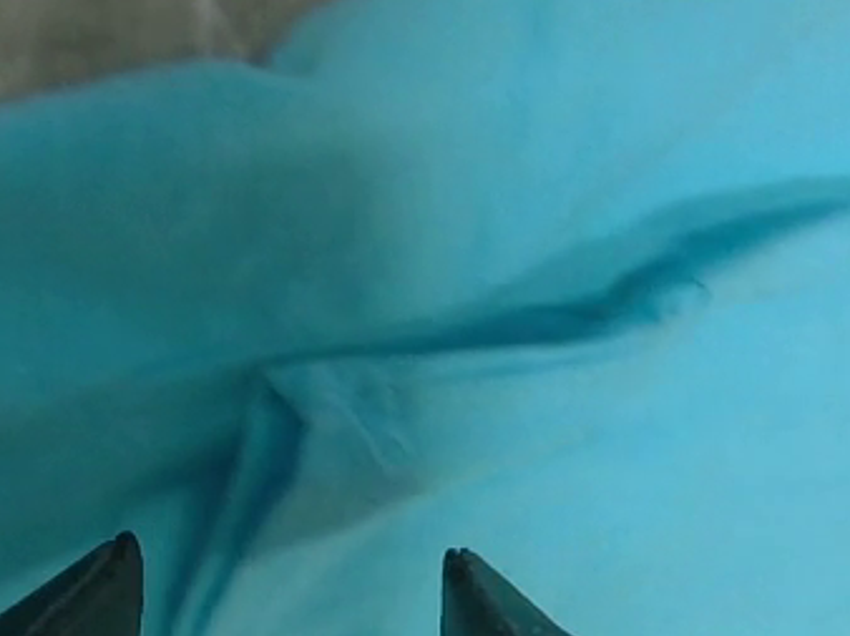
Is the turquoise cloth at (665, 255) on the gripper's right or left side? right
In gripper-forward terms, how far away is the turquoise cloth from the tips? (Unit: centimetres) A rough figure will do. 7
